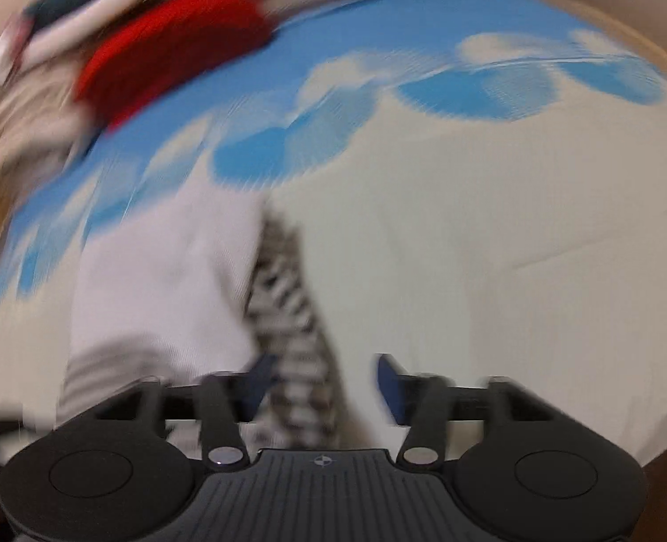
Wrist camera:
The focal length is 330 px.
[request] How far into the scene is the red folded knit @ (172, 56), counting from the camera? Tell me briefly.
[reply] Its depth is about 68.1 cm.
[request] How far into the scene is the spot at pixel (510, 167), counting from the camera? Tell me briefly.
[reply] Its depth is about 30.0 cm.
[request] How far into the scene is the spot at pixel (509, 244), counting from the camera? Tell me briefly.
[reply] Its depth is about 25.7 cm.
